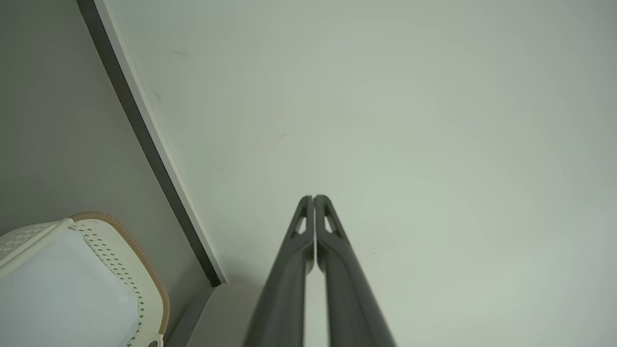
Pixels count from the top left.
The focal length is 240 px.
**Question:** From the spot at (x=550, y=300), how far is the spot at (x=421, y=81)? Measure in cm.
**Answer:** 94.7 cm or so.

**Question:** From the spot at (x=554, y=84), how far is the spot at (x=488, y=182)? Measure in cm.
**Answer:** 25.4 cm or so.

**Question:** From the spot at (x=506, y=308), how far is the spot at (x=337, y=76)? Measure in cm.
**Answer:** 102.2 cm or so.

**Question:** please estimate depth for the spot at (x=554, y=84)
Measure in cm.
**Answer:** It's roughly 48.1 cm from the lens.

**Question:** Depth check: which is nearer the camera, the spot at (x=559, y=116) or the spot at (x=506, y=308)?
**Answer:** Looks like the spot at (x=559, y=116).

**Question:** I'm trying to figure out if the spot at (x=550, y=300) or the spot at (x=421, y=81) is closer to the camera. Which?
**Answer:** I'd say the spot at (x=421, y=81).

